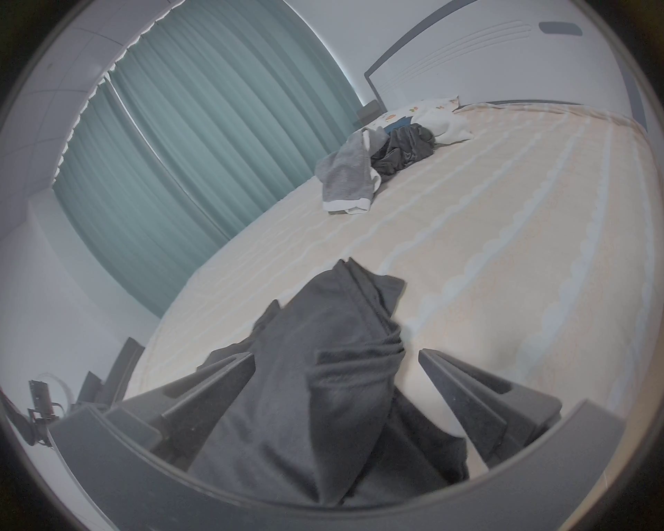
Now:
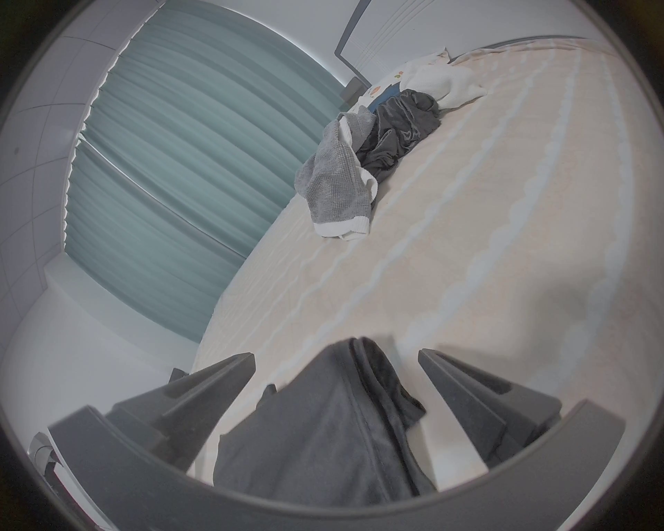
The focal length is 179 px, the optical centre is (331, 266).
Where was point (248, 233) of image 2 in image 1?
[238, 216]
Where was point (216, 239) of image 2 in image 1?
[205, 214]
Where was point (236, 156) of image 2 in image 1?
[247, 140]
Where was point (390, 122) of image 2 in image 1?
[398, 143]
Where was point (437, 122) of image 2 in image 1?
[431, 151]
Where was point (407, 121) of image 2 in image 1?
[410, 146]
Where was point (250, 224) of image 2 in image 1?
[242, 208]
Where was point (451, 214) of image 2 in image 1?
[426, 200]
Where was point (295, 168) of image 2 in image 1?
[298, 167]
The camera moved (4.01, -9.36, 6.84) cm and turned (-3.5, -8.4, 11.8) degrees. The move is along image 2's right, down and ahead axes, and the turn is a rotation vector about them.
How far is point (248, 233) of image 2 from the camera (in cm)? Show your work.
Match in image 1: (238, 216)
Lens distortion: too large to triangulate
Estimated depth ≈ 151.0 cm
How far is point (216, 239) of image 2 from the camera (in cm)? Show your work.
Match in image 1: (205, 214)
Lens distortion: too large to triangulate
Estimated depth ≈ 145.9 cm
